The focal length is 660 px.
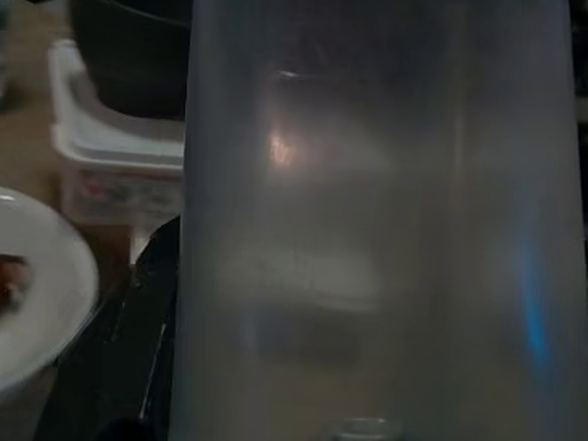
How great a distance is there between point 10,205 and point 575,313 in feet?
1.082

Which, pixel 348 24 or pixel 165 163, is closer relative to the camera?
pixel 348 24

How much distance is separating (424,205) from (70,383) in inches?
1.53

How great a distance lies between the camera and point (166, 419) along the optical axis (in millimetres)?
66

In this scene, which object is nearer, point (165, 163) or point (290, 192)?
point (290, 192)

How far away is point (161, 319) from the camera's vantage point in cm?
7.0

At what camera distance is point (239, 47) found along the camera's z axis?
68 millimetres

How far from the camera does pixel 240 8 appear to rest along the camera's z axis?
68 mm

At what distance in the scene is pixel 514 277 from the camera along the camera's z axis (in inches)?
2.47

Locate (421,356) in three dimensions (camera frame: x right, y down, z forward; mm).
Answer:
(12, 13, 64)

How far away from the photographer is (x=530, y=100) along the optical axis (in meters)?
0.065

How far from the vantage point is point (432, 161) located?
6.4cm

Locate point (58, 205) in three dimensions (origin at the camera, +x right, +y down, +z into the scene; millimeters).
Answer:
(-149, -10, 421)

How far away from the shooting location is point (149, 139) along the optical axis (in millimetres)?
343

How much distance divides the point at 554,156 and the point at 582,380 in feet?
0.074

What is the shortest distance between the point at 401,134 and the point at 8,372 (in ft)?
0.892

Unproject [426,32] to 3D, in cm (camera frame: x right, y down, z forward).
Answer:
(1.4, -1.9, 6.5)

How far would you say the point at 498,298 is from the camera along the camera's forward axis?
2.47 inches

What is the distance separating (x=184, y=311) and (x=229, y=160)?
1.6 centimetres
